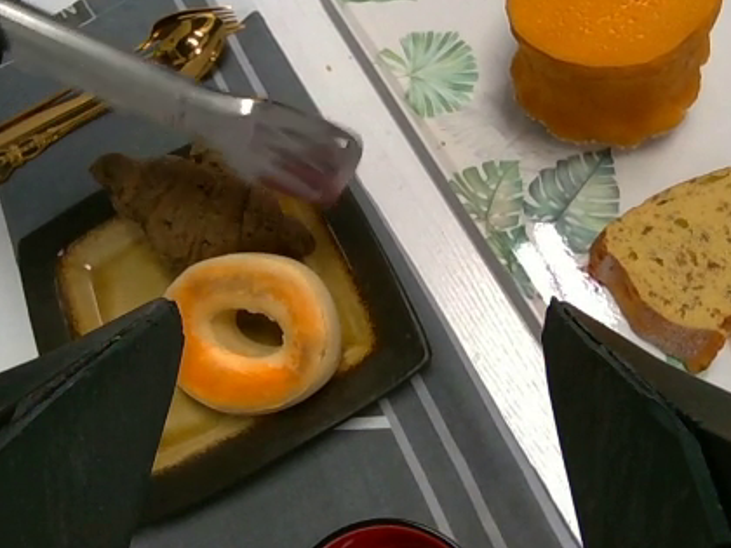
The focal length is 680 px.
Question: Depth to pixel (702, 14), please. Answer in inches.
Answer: Relative to the camera, pixel (702, 14) sits at a depth of 12.6 inches.

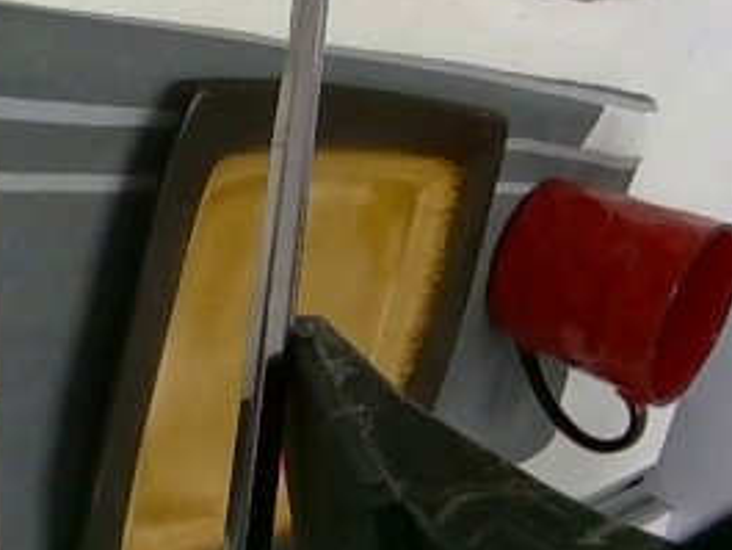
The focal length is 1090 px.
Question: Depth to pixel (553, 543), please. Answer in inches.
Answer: Relative to the camera, pixel (553, 543) sits at a depth of 3.0 inches.

